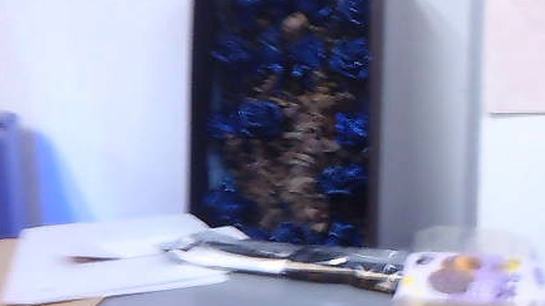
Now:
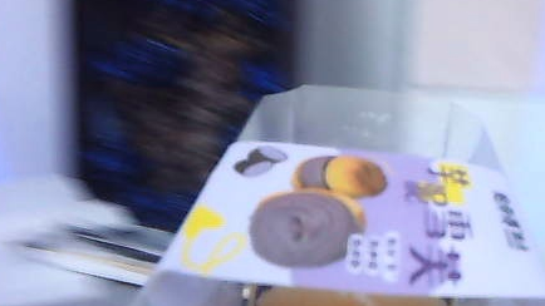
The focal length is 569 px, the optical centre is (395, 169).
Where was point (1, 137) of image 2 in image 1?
[132, 200]
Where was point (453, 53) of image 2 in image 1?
[526, 84]
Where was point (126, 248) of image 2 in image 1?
[254, 253]
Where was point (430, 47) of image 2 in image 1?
[504, 81]
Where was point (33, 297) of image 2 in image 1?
[187, 283]
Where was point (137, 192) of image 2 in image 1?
[250, 232]
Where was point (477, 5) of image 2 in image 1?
[544, 42]
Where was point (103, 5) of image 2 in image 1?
[225, 76]
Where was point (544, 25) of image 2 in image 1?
out of view
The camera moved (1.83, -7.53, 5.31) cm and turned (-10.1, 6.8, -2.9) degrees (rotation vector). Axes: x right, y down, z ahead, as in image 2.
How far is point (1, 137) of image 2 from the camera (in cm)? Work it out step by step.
Match in image 1: (132, 200)
Lens distortion: small
Without the rotation = (132, 200) rotated by (10.1, -6.8, 2.9) degrees = (43, 82)
Shift in y = 82 - 137 = -55 px
Pixels from centre = 82 - 169 = -87 px
Depth = (focal length * move down - pixels from centre * move ahead) / shift = (569 * (-7.53) - (-87) * 5.31) / (-55) = (-4284.57 - (-461.97)) / (-55) = -3822.6 / (-55) = 69.5 cm
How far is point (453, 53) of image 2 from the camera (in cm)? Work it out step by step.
Match in image 1: (526, 84)
Lens distortion: small
Without the rotation = (526, 84) rotated by (10.1, -6.8, 2.9) degrees = (467, -14)
Shift in y = -14 - 53 = -67 px
Pixels from centre = -14 - 169 = -183 px
Depth = (focal length * move down - pixels from centre * move ahead) / shift = (569 * (-7.53) - (-183) * 5.31) / (-67) = (-4284.57 - (-971.73)) / (-67) = -3312.84 / (-67) = 49.4 cm
